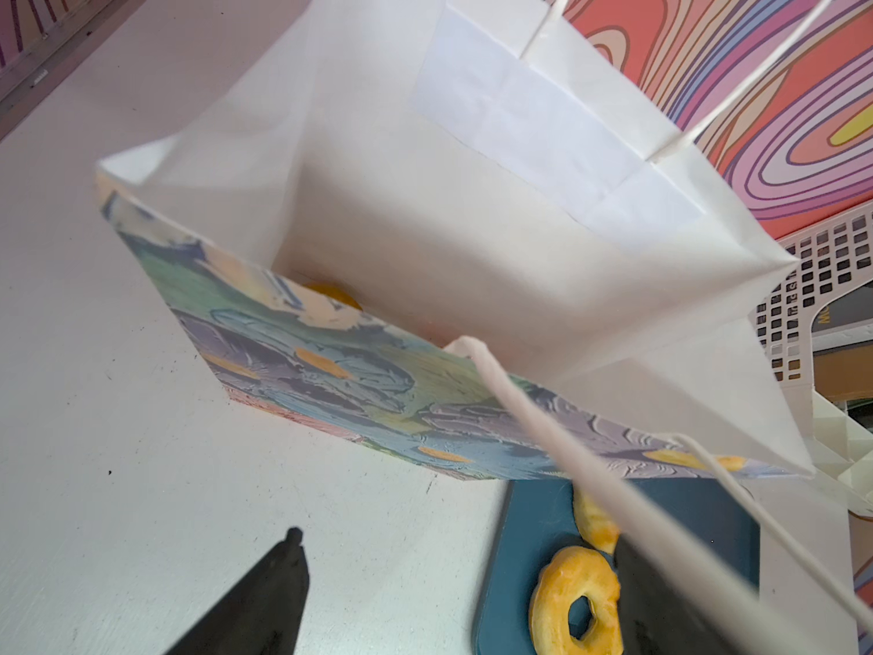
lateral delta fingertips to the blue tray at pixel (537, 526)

Right 79 mm

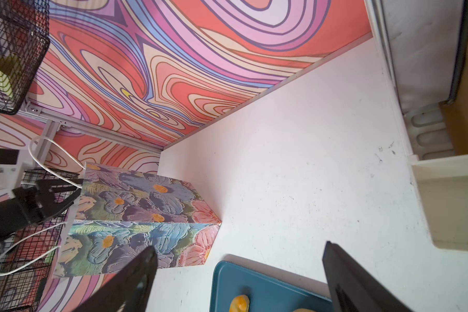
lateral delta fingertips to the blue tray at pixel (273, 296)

Right 54 mm

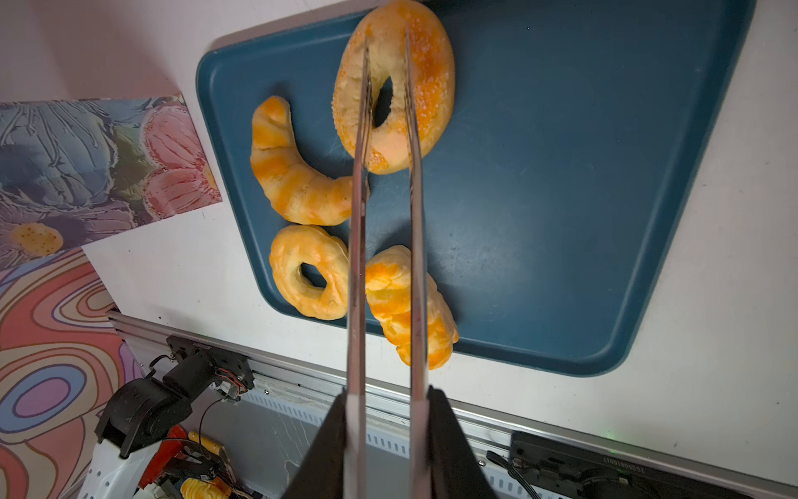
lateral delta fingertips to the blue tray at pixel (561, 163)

Right 121 mm

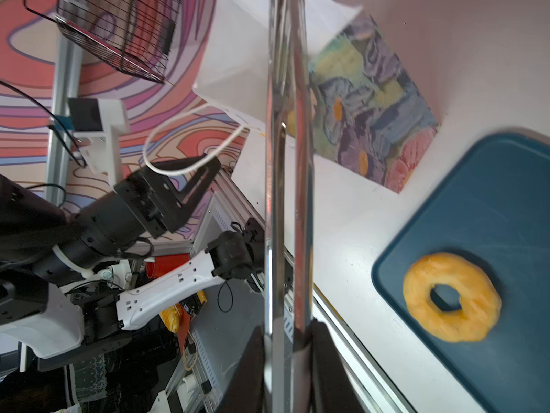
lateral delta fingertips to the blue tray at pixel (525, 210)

Right 284 mm

